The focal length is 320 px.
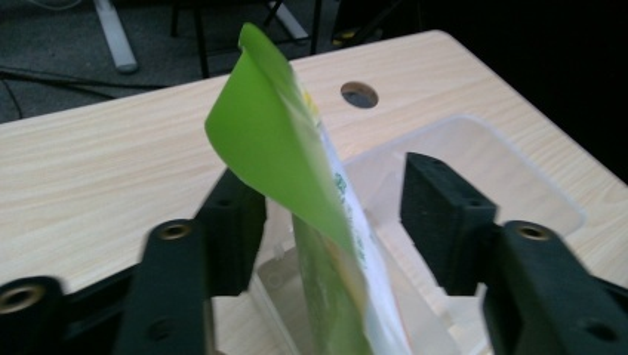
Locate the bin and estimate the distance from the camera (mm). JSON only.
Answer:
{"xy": [519, 170], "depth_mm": 259}

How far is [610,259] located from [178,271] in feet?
1.456

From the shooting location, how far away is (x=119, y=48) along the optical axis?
1176mm

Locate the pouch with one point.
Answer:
[296, 161]

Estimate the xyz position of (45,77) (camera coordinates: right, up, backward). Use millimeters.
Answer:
(-927, 346, -1099)

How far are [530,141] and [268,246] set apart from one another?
1.204 ft

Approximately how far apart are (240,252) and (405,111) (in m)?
0.358

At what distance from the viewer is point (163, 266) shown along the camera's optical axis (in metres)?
0.063

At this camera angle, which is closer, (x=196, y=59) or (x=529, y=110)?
(x=529, y=110)

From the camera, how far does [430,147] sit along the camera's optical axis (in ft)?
0.914

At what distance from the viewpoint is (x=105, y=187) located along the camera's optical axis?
27.1 centimetres

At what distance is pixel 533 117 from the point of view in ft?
1.454

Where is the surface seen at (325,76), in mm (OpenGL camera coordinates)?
(14, 129, -406)

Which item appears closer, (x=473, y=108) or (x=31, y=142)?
(x=31, y=142)

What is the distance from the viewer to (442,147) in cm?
28.8

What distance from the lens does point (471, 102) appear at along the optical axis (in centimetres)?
43.4

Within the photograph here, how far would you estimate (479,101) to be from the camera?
0.440m

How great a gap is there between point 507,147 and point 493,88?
0.827 ft

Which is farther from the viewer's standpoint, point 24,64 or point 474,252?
point 24,64
